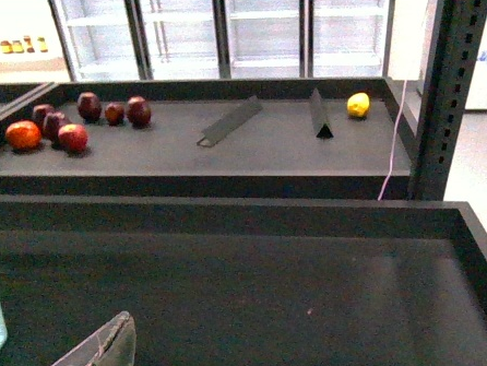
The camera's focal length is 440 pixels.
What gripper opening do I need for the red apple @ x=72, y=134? Approximately 0.07 m.
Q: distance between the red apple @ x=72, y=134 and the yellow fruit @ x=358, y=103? Approximately 0.85 m.
